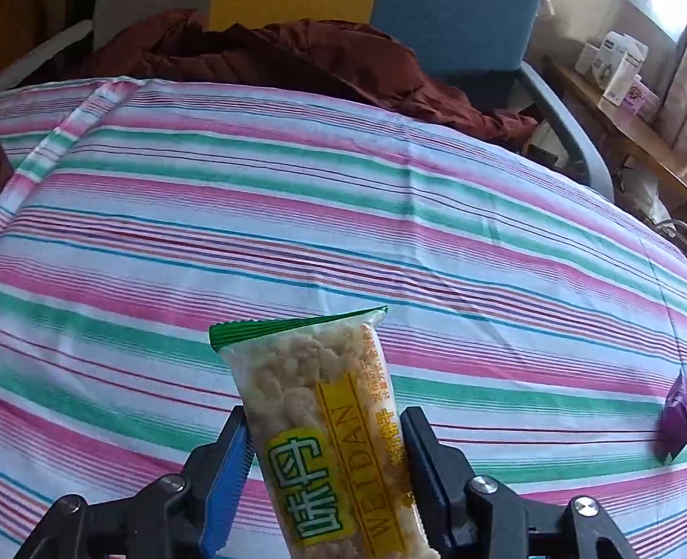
### Depth of the spot at (186, 286) from the viewer, in cm? Round it.
19cm

### Which one is closer up, the spot at (516, 322) or the spot at (386, 466)?
the spot at (386, 466)

### the depth at the spot at (152, 403), in cm? Round it.
15cm

### Does the spot at (213, 275) or the spot at (146, 161) sit farther from the camera?
the spot at (146, 161)

### Tell me how far into the scene the spot at (416, 436) sits, measured from the camera. Give it in cm. Round it.
10cm

